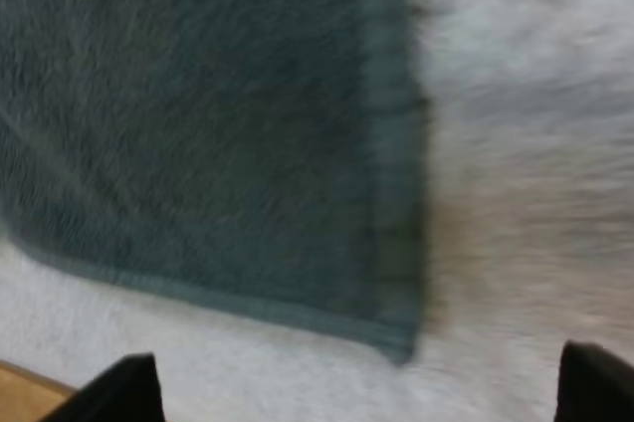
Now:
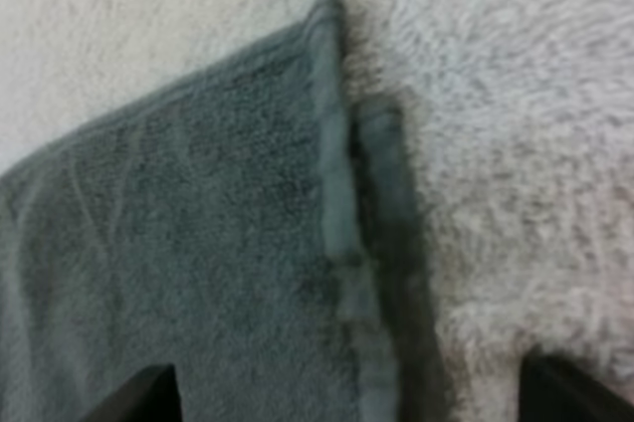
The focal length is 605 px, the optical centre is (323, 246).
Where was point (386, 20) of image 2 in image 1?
out of view
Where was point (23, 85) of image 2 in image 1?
out of view
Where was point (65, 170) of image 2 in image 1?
out of view
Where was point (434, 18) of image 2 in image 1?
out of view
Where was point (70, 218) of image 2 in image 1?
out of view
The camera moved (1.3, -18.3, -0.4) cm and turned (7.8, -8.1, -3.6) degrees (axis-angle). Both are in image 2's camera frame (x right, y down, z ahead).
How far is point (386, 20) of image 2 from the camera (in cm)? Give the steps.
Same point in image 1: out of view, so can't triangulate
Estimated depth: about 11.9 cm
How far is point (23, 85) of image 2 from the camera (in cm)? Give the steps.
Same point in image 1: out of view, so can't triangulate
Estimated depth: about 24.4 cm
